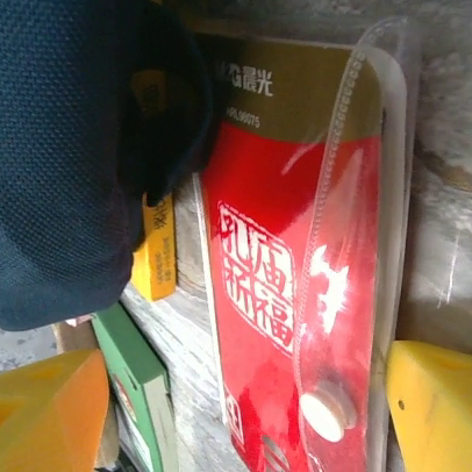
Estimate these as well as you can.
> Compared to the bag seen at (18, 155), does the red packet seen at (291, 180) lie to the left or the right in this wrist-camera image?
right
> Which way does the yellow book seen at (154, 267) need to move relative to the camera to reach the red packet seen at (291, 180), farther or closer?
closer
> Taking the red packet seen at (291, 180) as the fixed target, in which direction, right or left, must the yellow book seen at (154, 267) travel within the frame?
right
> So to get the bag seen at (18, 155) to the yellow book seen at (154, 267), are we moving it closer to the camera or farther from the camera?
farther
